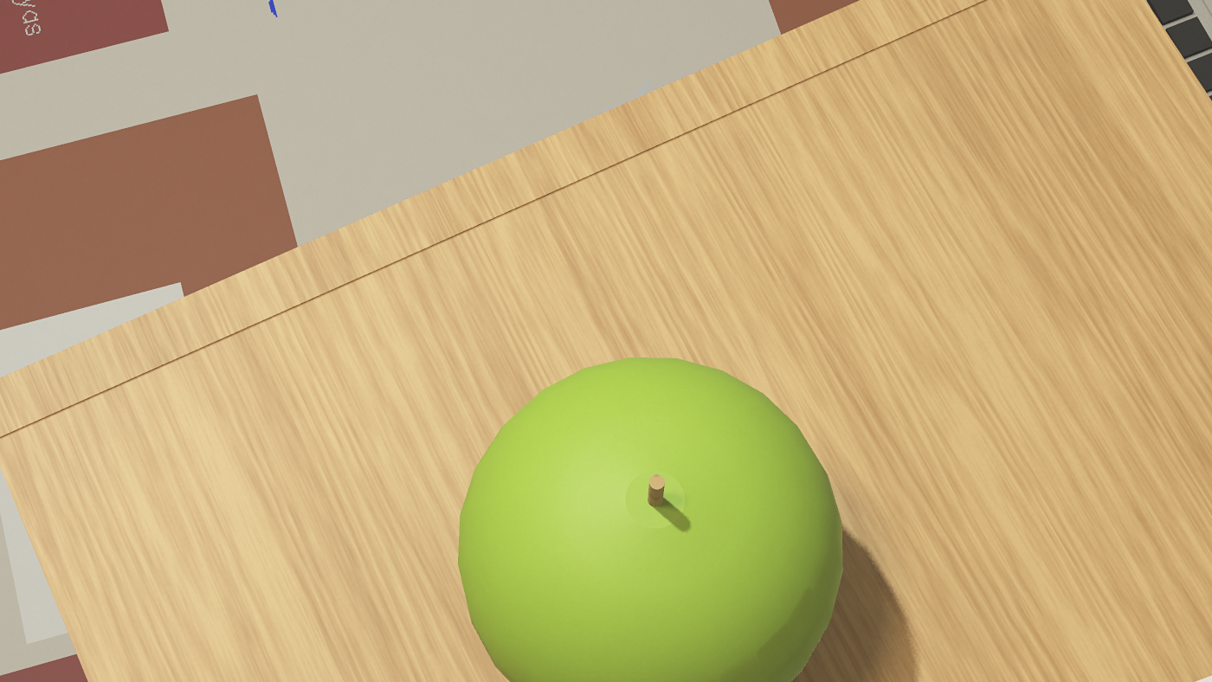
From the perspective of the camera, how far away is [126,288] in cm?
93.0

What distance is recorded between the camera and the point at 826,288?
42.7 centimetres

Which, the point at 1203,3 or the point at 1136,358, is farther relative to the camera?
the point at 1203,3

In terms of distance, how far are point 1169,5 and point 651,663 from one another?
699 mm

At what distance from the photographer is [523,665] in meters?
0.356

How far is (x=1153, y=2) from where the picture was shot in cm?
96.5

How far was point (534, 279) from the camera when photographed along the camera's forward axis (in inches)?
16.80

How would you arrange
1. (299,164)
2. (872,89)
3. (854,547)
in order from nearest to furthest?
(854,547) < (872,89) < (299,164)

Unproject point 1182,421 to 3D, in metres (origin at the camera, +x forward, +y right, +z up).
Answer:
(0.417, 0.114, -0.016)

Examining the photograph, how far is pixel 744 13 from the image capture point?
980mm

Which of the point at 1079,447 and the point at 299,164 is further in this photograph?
the point at 299,164

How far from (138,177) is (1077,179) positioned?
600 mm

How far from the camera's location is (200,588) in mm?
404

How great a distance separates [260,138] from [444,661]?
1.940 ft

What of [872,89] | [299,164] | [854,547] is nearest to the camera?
[854,547]

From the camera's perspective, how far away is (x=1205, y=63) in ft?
3.129

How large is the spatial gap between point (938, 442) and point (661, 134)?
0.086 m

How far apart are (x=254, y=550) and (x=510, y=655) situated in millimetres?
72

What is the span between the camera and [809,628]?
0.357 meters

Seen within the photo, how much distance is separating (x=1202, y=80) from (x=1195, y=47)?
0.017 meters

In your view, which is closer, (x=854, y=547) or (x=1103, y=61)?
(x=854, y=547)

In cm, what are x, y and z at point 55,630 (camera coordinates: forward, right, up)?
(87.6, -22.9, -12.1)

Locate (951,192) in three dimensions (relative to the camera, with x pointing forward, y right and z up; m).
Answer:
(0.434, 0.071, 0.031)
